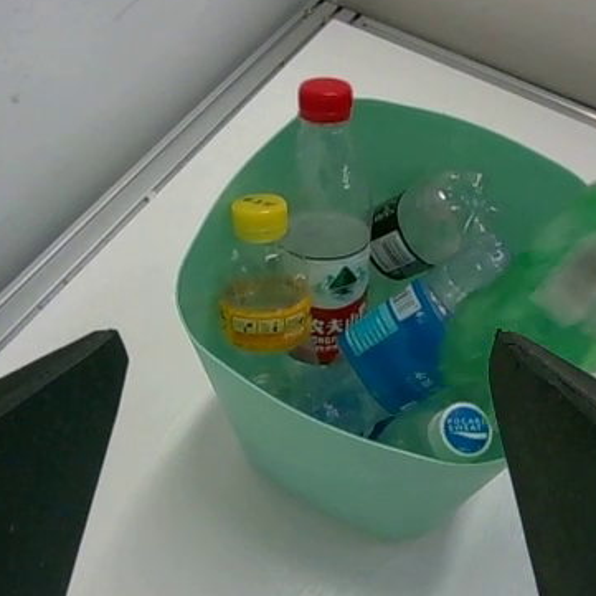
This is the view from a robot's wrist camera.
1. If this photo were printed on thin paper and viewed through the back against a light, would the yellow-capped bottle located at (266,302) appear to the right or left of the dark label located at (395,258)?
A. right
B. left
A.
2. To drag the dark label located at (395,258) away from the yellow label located at (251,331), should I pull it rightward in the picture?
A. yes
B. no
A.
3. Reading the image line by line, starting at the top like a page of text, which of the red cap located at (326,99) or the yellow-capped bottle located at (266,302) comes earlier?
A. the yellow-capped bottle
B. the red cap
B.
